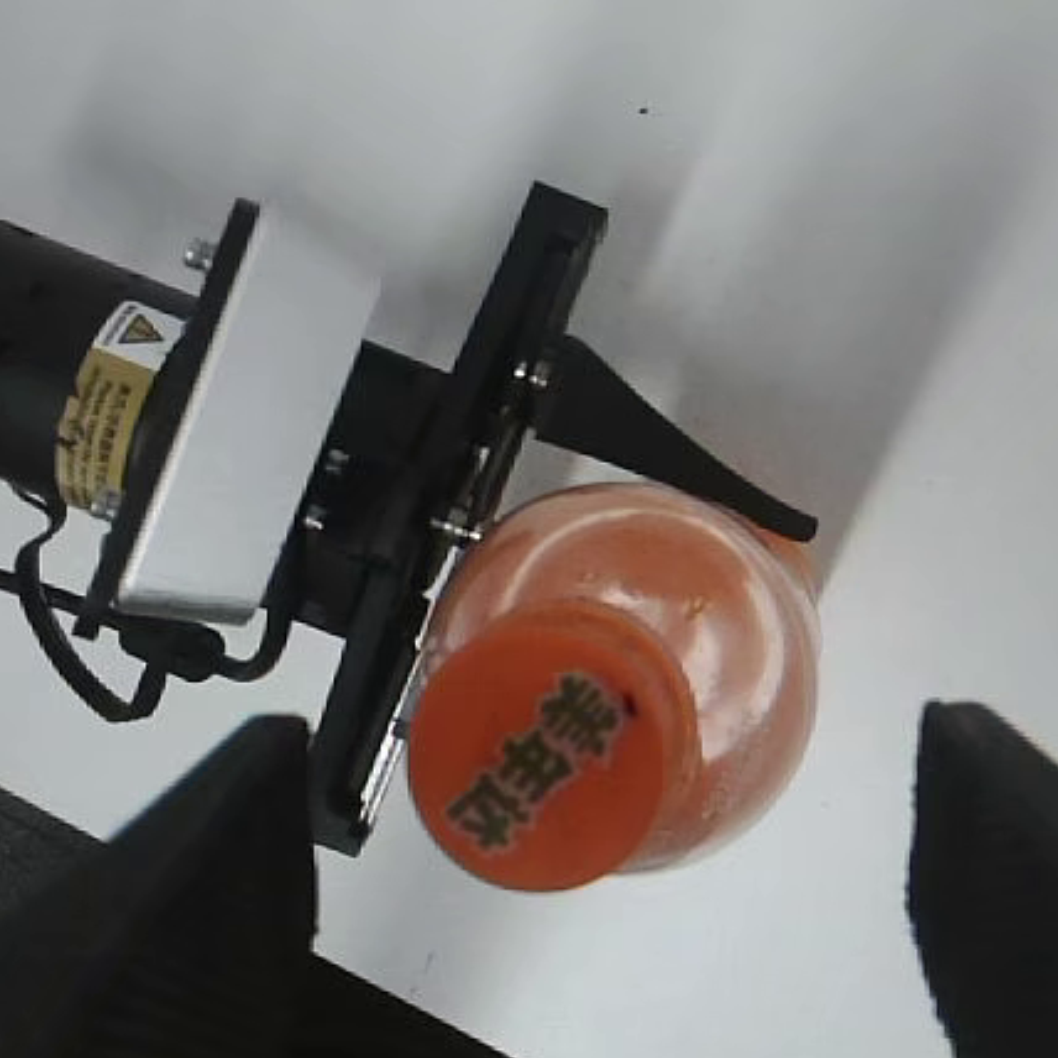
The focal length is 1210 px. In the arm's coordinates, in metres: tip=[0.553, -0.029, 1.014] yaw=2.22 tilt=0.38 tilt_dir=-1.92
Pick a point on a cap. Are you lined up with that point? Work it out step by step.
Cap: pixel (552, 770)
Where the gripper would land: (623, 793)
Gap right in the image ≈ -0.008 m
Gap up in the image ≈ 0.002 m
Image right, in the arm's axes = (cos(yaw), sin(yaw)) = (cos(2.22), sin(2.22)) = (-0.605, 0.797)
Image up, in the arm's axes = (-sin(yaw), cos(yaw)) = (-0.797, -0.605)
Move = gap right × image right + gap up × image up = -0.008 × (-0.605, 0.797) + 0.002 × (-0.797, -0.605) = (0.003, -0.008) m
New position = tip + move = (0.553, -0.029) + (0.003, -0.008) = (0.556, -0.037) m
Length of the move = √(0.003² + (-0.008)²) = 0.009 m
Lined up (within 0.02 m)? 0.009 < 0.02, so yes
